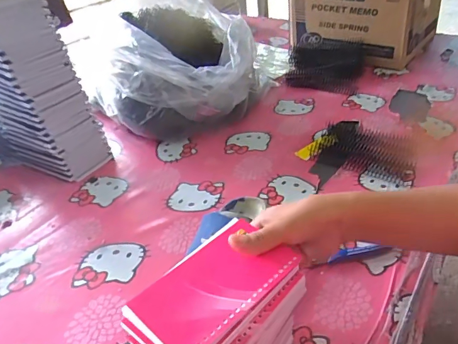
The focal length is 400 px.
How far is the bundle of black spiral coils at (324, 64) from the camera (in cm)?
92.0
